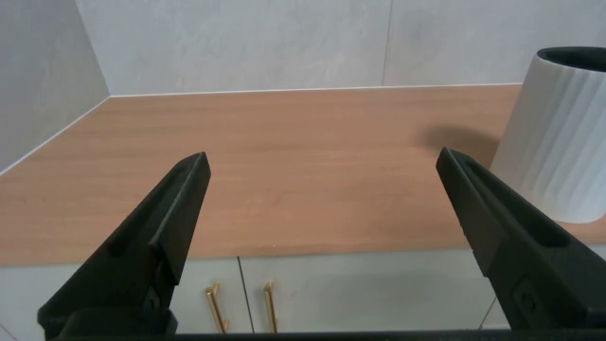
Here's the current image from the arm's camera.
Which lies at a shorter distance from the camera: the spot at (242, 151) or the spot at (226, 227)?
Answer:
The spot at (226, 227)
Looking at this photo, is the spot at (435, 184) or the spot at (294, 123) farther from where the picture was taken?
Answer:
The spot at (294, 123)
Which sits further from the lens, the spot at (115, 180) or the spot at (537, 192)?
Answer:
The spot at (115, 180)
